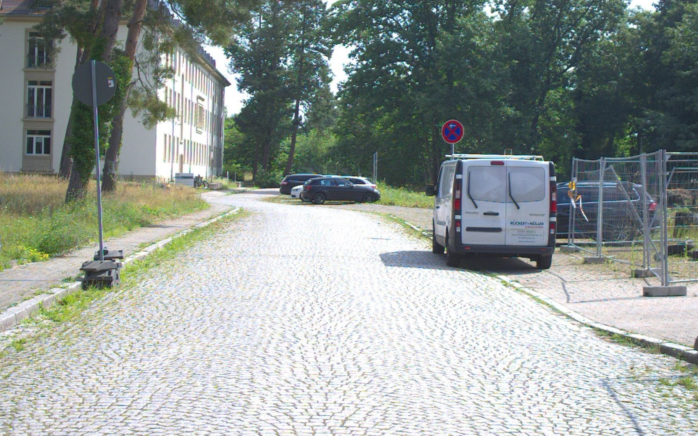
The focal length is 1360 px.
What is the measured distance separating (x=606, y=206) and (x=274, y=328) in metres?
14.7

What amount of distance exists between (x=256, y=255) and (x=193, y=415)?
617 inches

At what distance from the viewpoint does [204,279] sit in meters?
18.8

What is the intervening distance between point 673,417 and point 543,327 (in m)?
5.33

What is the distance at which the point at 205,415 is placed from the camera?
28.0 ft

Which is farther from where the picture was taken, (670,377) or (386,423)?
(670,377)

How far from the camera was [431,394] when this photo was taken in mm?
9623

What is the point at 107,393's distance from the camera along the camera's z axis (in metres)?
9.36

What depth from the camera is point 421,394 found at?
9.62 m

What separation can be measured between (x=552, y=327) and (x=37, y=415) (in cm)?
742

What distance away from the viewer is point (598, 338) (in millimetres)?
13984

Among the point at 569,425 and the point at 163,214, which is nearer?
the point at 569,425

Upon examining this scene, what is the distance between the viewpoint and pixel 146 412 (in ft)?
28.2

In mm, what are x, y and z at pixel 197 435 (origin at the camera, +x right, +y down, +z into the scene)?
(-880, 1253, 7865)

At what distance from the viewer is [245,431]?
809 centimetres

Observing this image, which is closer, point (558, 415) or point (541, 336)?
point (558, 415)

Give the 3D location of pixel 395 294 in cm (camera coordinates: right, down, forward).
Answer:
(59, 96, 1713)

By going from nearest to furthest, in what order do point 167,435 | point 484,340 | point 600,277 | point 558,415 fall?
1. point 167,435
2. point 558,415
3. point 484,340
4. point 600,277

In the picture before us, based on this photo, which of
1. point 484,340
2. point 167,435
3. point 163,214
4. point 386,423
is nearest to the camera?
point 167,435

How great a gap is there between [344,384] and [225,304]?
5633mm

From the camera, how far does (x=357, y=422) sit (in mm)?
8528

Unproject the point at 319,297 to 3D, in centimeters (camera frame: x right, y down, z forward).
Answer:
(-35, 96, 1647)

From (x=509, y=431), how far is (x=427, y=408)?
839 millimetres
